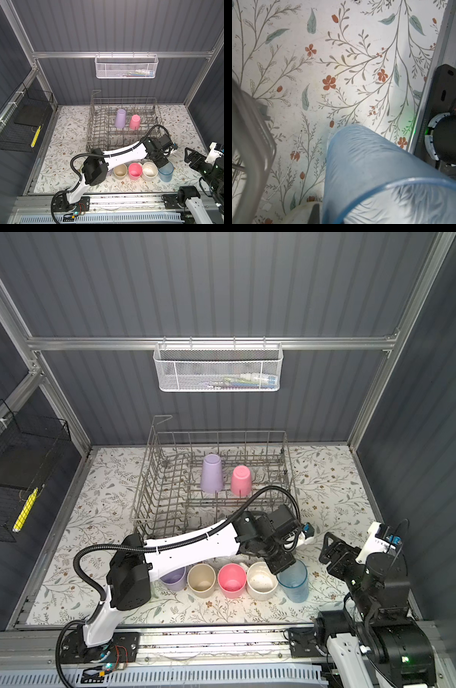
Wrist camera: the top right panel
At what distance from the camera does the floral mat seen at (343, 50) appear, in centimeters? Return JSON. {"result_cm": 22.7}
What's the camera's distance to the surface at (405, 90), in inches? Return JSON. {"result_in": 9.9}
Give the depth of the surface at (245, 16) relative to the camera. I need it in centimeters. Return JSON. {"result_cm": 19.2}
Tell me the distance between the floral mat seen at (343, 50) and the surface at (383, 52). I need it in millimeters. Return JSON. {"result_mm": 59}
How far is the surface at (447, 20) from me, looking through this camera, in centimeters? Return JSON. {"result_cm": 28.2}
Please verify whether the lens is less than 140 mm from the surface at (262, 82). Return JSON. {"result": false}
